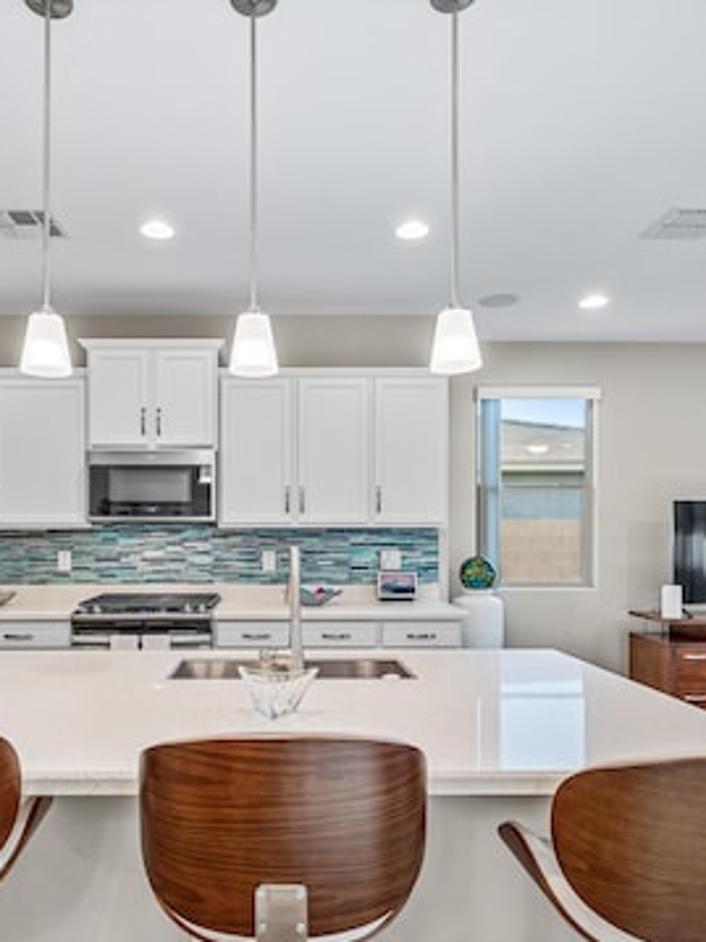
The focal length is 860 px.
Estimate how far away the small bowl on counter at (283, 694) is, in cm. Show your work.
Opposite edges: (240, 674), (317, 674)
True size ≈ 17.1 cm
Size in the image = 317 − 240 = 77 px
Distance = focal length × true size ÷ size in the image = 860 × 17.1 ÷ 77 = 191.0 cm
